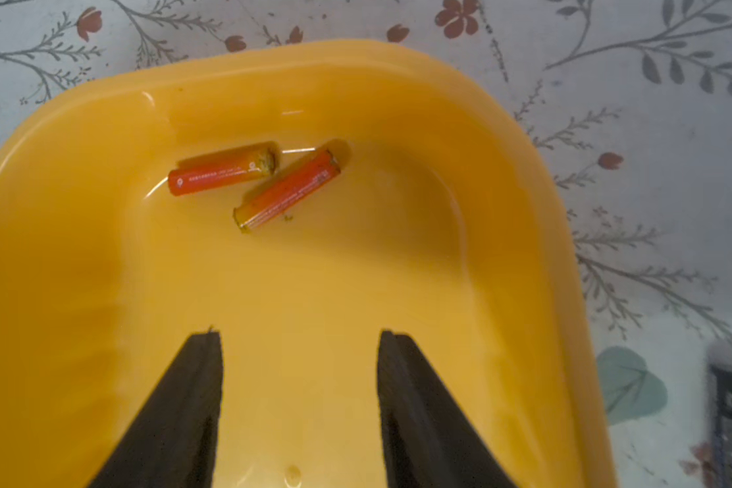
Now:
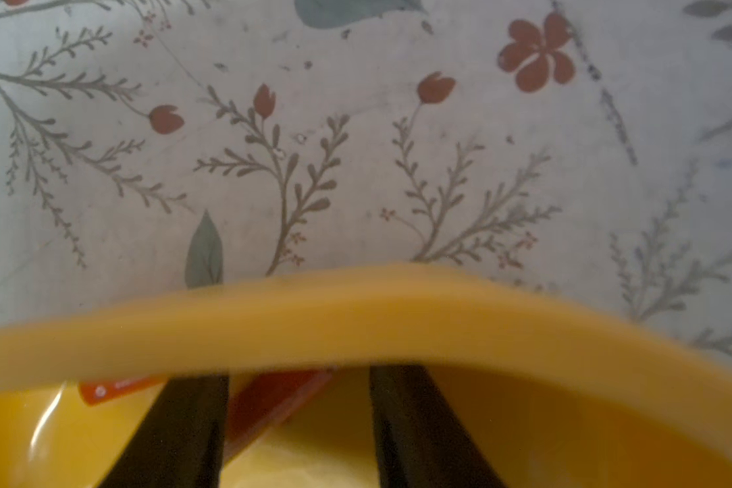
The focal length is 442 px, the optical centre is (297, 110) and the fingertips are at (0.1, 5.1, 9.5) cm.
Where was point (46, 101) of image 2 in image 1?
[162, 30]
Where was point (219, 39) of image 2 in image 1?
out of view
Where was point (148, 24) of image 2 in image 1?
out of view
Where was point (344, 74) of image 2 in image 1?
[345, 23]
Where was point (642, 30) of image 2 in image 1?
[518, 6]
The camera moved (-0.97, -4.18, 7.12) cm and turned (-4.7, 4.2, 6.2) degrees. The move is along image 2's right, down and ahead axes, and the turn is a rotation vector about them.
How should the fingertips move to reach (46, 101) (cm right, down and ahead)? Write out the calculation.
In image 1: (162, 30)
Lens distortion: small, but non-square pixels can throw off triangulation
Depth by eye ≈ 12.9 cm
Right of the camera = (x − centre x) × depth ÷ focal length = (46 − 297) × 12.9 ÷ 442 = -7.3 cm
Down from the camera = (y − centre y) × depth ÷ focal length = (101 − 110) × 12.9 ÷ 442 = -0.3 cm
From the fingertips = (right, down, depth) − fingertips = (-7.3, -0.3, 12.9) − (0.1, 5.1, 9.5) = (-7.4, -5.4, 3.4) cm
Between the fingers? no
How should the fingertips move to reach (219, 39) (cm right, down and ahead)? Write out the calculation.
In image 1: out of view, so can't triangulate
Depth by eye ≈ 11.9 cm
Right of the camera = (x − centre x) × depth ÷ focal length = (219 − 297) × 11.9 ÷ 442 = -2.1 cm
Down from the camera = (y − centre y) × depth ÷ focal length = (39 − 110) × 11.9 ÷ 442 = -1.9 cm
From the fingertips = (right, down, depth) − fingertips = (-2.1, -1.9, 11.9) − (0.1, 5.1, 9.5) = (-2.2, -7.0, 2.4) cm
Between the fingers? no
